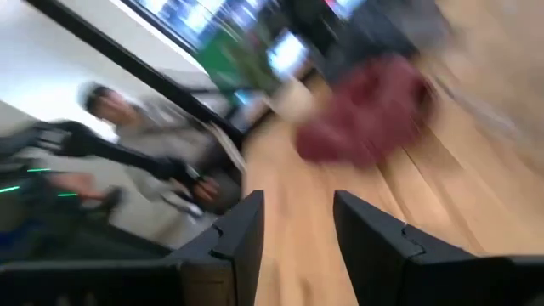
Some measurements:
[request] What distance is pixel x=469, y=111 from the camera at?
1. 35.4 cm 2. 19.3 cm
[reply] 1. 35.4 cm
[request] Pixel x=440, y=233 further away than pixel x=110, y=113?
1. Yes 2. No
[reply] 2. No
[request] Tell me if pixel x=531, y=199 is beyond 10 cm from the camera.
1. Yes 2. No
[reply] 1. Yes
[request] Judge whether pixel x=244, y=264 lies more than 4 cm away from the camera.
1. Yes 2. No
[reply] 1. Yes
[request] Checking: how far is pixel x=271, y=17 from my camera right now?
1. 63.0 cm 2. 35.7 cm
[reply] 1. 63.0 cm
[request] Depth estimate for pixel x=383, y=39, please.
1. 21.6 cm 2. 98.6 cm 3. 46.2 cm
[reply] 3. 46.2 cm
